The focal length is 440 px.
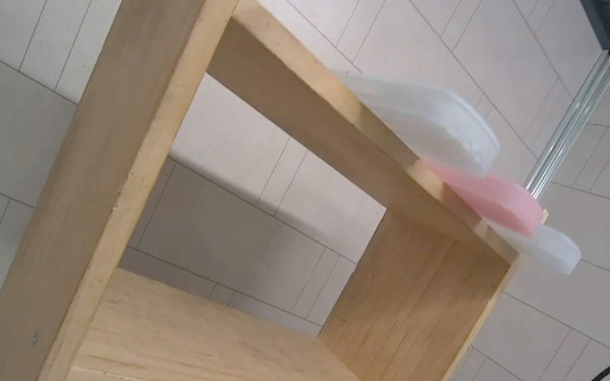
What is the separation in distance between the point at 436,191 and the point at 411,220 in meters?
0.202

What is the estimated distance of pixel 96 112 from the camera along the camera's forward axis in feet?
1.126

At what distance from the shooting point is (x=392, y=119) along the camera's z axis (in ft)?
0.987

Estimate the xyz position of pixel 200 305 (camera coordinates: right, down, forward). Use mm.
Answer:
(-113, 118, 464)

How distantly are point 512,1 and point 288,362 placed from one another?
2.325ft

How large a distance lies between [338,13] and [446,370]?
478 mm

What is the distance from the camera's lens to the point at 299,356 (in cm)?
47.8

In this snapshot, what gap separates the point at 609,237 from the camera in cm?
84.2

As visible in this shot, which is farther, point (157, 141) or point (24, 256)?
point (24, 256)

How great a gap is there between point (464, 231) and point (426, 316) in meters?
0.124

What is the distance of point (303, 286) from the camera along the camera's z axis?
76.2 centimetres

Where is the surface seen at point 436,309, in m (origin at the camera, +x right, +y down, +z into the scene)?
(0.150, 0.129, 0.490)

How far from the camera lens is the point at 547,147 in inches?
38.44

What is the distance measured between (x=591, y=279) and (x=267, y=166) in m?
0.651

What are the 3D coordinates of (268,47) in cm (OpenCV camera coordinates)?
(-2.0, -6.9, 26.3)

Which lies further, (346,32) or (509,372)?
(509,372)

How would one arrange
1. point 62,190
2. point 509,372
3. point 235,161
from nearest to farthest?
point 62,190
point 235,161
point 509,372

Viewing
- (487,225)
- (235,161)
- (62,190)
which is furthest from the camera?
(235,161)

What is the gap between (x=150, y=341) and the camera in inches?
12.73

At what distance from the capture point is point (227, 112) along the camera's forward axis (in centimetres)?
63.9

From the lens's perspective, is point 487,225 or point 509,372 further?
point 509,372

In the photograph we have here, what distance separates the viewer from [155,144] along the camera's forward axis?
0.242 meters

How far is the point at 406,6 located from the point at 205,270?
1.578ft
